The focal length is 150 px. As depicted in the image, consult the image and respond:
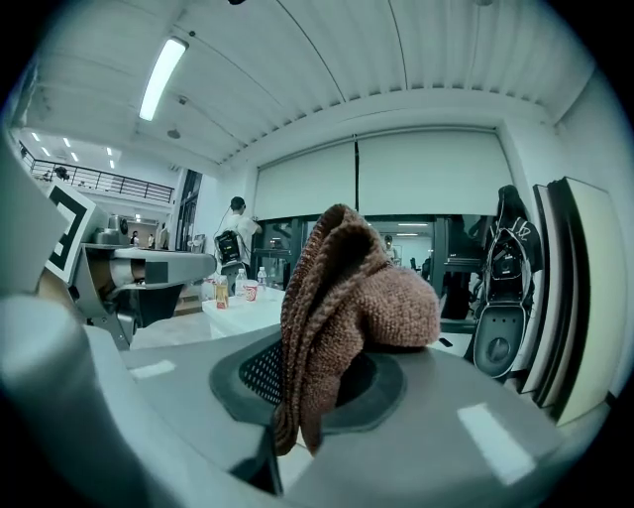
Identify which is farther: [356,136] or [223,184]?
[223,184]

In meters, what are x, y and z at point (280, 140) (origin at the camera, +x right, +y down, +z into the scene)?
(-0.507, -1.558, 1.852)

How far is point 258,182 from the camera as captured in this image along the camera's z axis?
241.8 centimetres

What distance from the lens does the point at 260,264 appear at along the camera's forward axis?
2557 mm

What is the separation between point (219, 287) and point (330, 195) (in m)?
1.505

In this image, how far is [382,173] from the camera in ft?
4.763

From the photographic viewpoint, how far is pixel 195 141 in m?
1.852

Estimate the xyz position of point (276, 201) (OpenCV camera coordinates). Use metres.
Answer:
(-0.593, -0.703, 2.170)

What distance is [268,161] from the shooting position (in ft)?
7.382

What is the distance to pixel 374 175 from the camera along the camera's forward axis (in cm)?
149.6

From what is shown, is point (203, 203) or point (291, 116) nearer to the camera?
point (291, 116)

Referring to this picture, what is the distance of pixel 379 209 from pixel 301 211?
0.986 meters

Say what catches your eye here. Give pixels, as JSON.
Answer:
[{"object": "brown knitted cloth", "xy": [341, 297]}]

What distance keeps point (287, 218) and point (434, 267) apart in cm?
190.9

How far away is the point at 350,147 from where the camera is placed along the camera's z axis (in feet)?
5.356

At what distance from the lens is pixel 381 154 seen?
1450 millimetres

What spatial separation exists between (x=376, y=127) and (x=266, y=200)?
1862 mm

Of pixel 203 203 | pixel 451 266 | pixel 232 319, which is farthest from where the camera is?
pixel 203 203
